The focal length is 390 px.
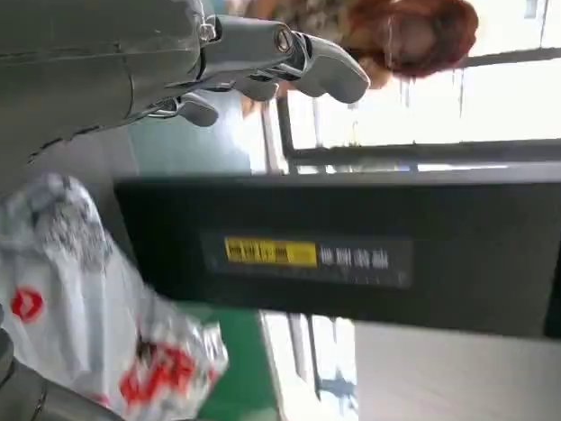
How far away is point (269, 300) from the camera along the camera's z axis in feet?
1.252

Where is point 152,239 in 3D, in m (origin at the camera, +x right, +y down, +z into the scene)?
(-0.133, 0.030, 0.398)

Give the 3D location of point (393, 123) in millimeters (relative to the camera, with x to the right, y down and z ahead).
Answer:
(671, -517, 2326)

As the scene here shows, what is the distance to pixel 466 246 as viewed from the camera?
309mm

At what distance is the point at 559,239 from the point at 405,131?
2161mm

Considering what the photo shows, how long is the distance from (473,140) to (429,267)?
2188 mm

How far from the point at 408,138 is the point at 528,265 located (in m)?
2.157

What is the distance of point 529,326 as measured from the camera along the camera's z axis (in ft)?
1.055

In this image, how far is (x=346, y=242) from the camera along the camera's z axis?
0.336 meters

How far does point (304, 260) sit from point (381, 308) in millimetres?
81

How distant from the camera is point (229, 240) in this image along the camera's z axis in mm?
369

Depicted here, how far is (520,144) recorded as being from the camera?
2166 millimetres

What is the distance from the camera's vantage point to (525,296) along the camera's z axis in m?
0.312

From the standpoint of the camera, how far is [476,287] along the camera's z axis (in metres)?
0.320

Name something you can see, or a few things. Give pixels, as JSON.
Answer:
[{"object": "parcel", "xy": [90, 303]}]
